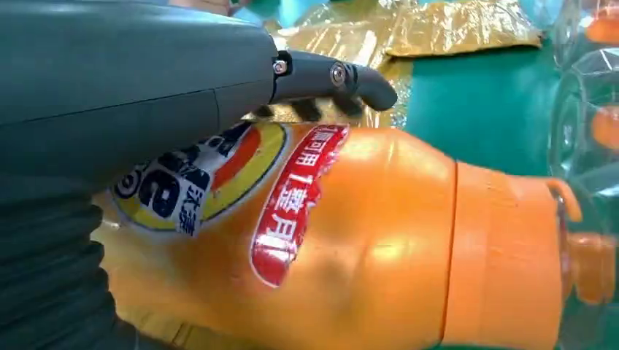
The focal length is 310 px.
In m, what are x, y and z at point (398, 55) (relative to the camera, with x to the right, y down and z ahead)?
(0.069, -0.100, 0.257)

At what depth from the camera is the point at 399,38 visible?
27.3 centimetres

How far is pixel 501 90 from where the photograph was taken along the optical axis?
202 millimetres

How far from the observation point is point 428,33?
0.875 feet

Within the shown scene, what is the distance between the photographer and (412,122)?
203 millimetres

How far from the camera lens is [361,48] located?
10.92 inches

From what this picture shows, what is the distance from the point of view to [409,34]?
0.895 ft

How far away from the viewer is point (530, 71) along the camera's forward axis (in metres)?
0.206

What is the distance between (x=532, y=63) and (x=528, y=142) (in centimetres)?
7.9

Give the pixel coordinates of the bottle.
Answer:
[379, 240]

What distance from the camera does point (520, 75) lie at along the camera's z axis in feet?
0.680

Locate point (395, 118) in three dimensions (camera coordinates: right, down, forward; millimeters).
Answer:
(54, -39, 210)

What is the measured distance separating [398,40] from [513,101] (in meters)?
0.118

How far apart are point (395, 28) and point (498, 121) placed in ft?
0.492
